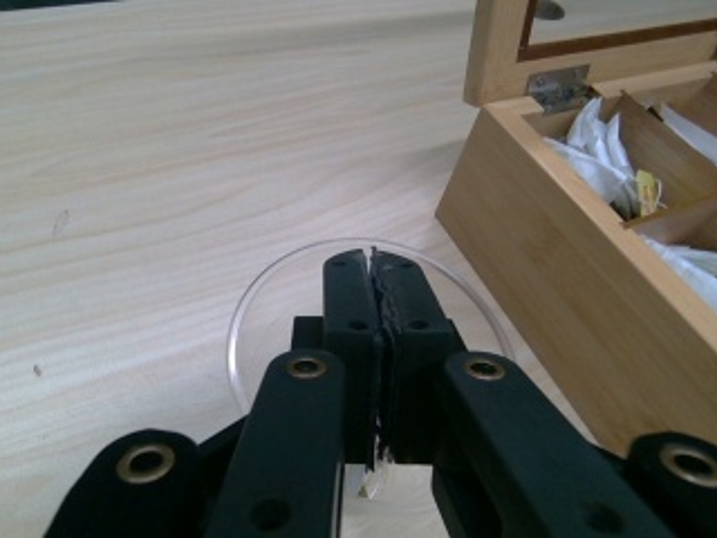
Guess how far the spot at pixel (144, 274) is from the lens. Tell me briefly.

8.9 inches.

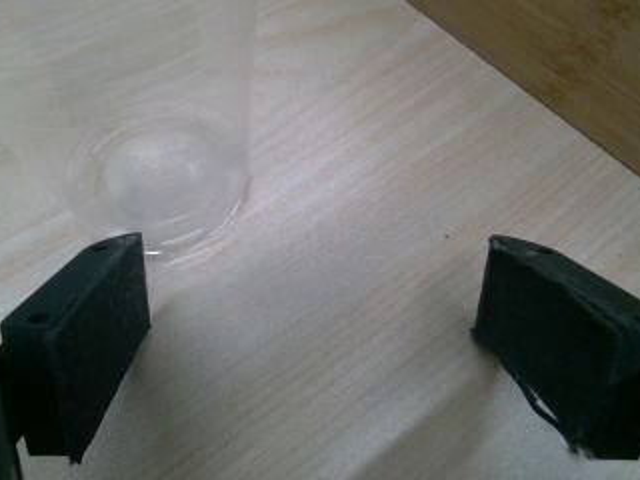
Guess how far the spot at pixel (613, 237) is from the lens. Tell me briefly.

4.8 inches.

